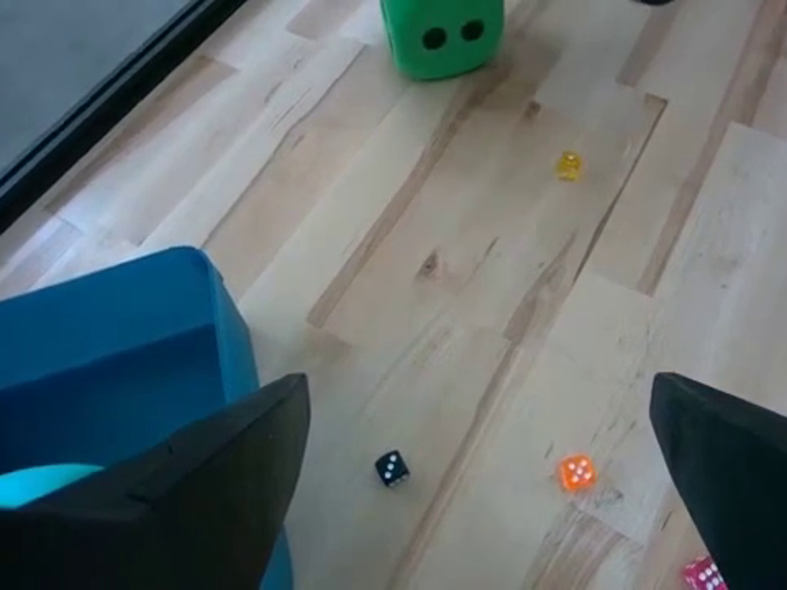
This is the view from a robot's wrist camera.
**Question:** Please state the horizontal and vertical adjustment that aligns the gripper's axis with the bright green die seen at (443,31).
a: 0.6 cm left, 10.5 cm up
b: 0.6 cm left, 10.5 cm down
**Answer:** a

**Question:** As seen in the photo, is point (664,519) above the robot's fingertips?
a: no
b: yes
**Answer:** a

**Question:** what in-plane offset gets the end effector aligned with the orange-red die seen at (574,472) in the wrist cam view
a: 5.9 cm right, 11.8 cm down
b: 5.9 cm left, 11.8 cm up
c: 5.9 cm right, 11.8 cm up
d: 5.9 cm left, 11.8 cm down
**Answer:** a

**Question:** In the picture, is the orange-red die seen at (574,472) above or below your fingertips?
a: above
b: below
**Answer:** b

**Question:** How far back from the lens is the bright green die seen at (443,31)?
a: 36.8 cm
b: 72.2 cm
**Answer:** a

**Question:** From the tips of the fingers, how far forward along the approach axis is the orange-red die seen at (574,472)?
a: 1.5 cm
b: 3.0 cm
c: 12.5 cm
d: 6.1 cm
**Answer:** c

